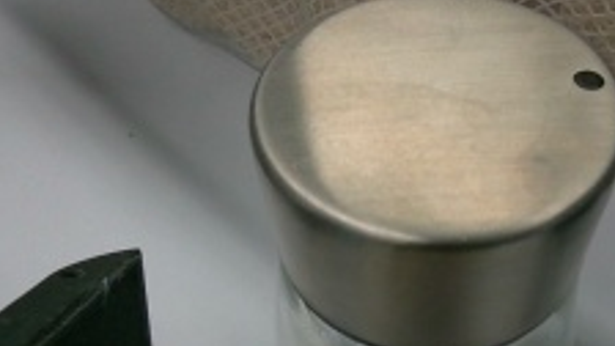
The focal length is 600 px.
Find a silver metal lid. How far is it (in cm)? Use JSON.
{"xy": [437, 122], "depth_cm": 7.6}
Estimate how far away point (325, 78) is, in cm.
8.2
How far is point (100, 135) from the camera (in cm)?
22.9
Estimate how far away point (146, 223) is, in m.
0.202
